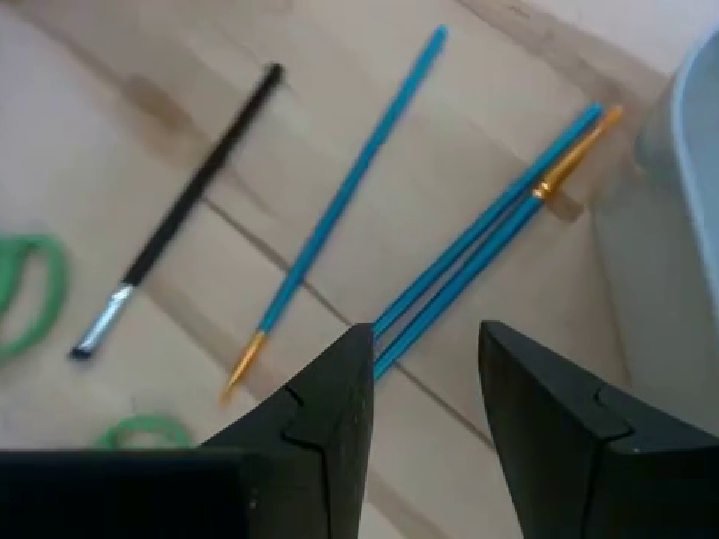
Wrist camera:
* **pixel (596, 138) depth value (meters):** 0.169
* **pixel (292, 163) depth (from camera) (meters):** 0.191
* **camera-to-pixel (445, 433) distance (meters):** 0.172
